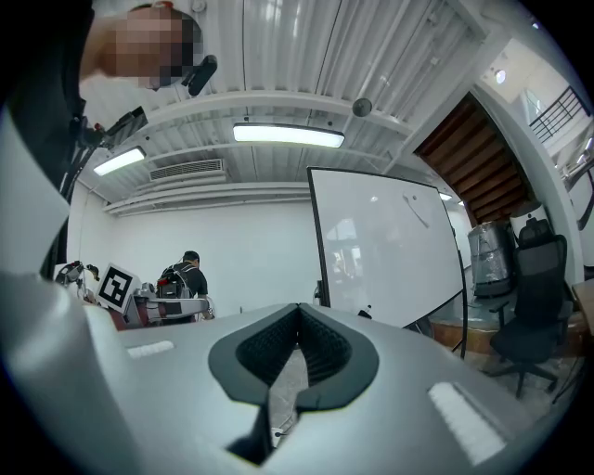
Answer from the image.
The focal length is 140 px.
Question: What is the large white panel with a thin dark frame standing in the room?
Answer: A whiteboard

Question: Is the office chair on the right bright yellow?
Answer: No, the office chair is black.

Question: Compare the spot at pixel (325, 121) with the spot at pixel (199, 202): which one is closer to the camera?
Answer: It's the spot at pixel (325, 121).

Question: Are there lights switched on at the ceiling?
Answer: Yes, there are lit lights on the ceiling.

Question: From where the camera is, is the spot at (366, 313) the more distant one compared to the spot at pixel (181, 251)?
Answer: no

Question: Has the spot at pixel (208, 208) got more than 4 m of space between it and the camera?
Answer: no

